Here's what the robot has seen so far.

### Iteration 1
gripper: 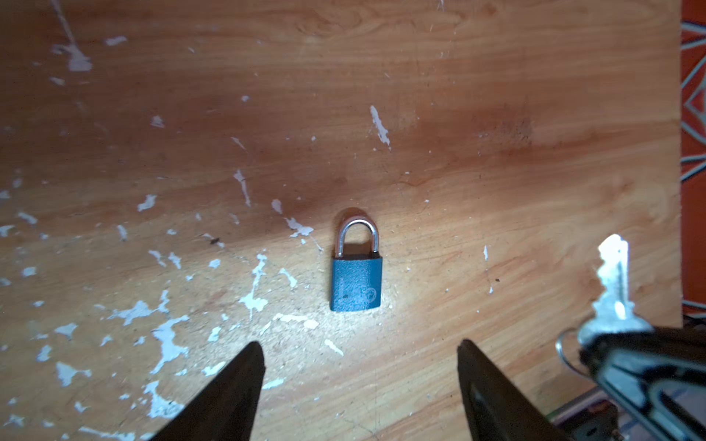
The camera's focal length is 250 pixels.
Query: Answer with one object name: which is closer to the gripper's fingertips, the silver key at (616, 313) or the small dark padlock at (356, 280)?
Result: The small dark padlock.

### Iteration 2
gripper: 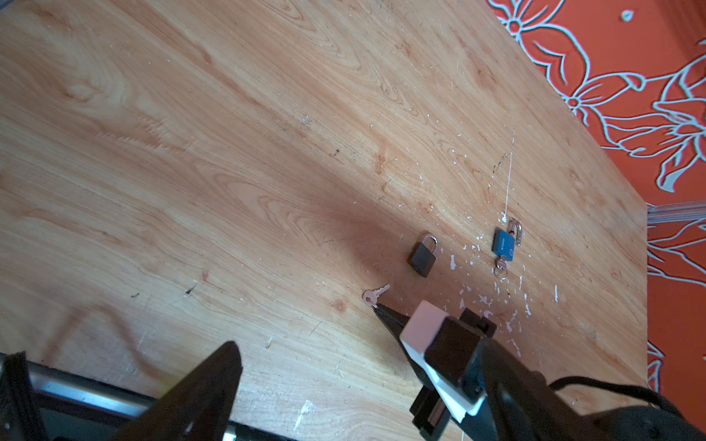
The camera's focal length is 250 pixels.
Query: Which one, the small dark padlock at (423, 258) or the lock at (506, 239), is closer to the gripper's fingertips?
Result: The small dark padlock.

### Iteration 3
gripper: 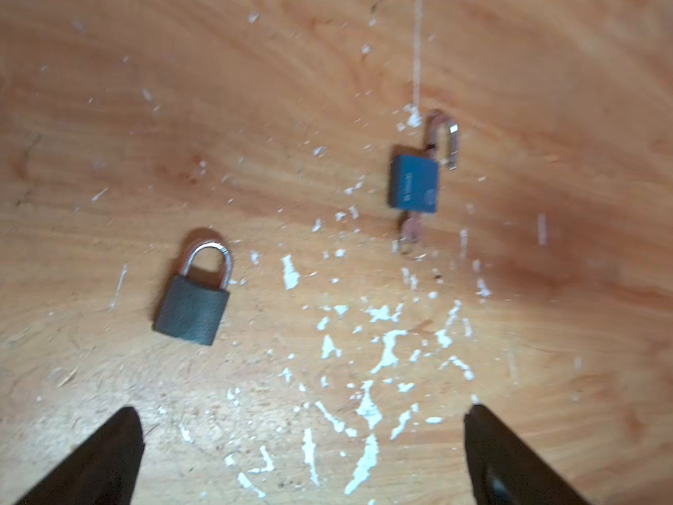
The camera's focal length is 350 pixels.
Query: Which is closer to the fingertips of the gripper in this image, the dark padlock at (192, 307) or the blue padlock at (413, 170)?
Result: The dark padlock.
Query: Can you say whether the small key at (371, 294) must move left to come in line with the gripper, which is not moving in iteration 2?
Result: Yep.
